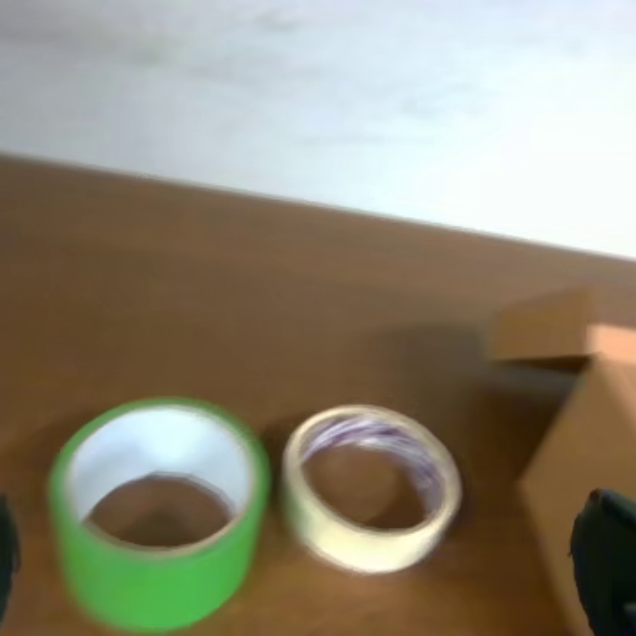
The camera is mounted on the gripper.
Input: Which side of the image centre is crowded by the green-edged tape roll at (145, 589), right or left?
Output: Left.
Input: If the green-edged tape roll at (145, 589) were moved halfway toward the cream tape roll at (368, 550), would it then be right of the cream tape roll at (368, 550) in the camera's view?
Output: No.
